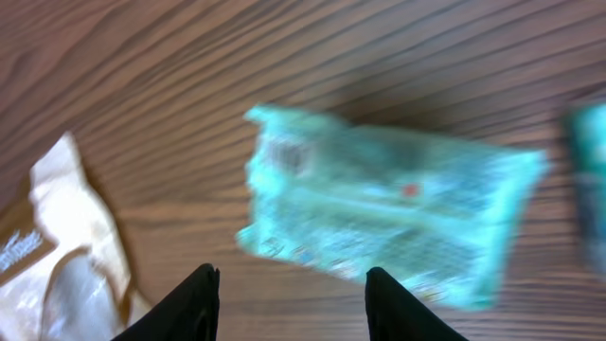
To move the view from the green packet at (399, 199) over to the brown packet at (70, 299), should the frame pan right or left?
left
Taking x as the pixel column, increasing rightward, which object would argmax over x return: the green packet at (399, 199) or the brown packet at (70, 299)?
the green packet
In a depth image where larger numbers mean farther from the camera, which would have the smaller value, the green packet at (399, 199) or the brown packet at (70, 299)?
the green packet
